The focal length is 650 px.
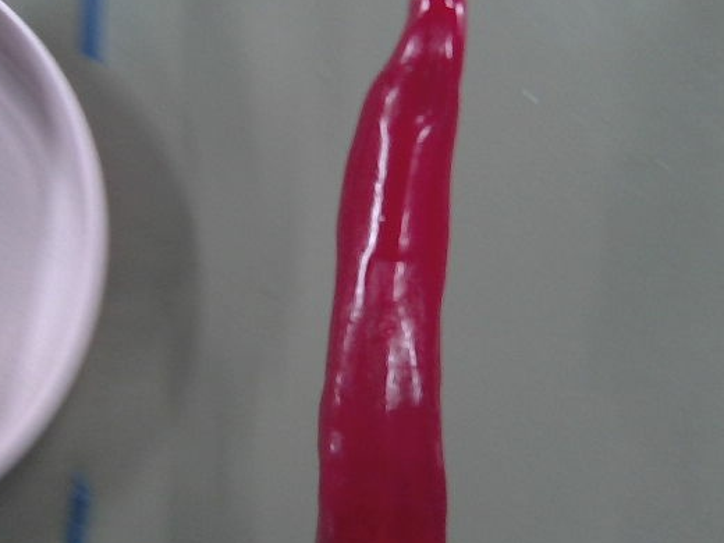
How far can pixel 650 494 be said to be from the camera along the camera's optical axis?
26.4 centimetres

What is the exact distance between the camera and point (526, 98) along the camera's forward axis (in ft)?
0.898

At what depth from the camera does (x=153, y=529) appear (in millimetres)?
258

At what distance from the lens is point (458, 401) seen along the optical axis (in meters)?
0.265

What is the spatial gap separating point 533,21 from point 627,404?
6.43 inches

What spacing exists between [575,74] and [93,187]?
20.0 cm

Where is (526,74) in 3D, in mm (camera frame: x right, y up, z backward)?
(69, 82, -274)

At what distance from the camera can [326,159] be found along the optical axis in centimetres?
27.0

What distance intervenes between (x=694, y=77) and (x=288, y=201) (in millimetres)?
176

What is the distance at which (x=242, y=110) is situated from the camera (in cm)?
27.1

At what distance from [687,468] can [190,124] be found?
0.809 feet

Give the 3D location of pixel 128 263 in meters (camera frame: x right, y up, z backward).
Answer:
(-0.097, 0.003, -0.266)

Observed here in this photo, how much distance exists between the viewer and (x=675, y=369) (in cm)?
26.8

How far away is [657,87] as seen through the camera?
27.4cm

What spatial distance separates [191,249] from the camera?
266 mm

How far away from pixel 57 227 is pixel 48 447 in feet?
0.297

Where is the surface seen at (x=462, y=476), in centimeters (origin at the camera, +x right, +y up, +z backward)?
(4.1, -8.3, -26.4)

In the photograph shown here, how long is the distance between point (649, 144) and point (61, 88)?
0.769 feet
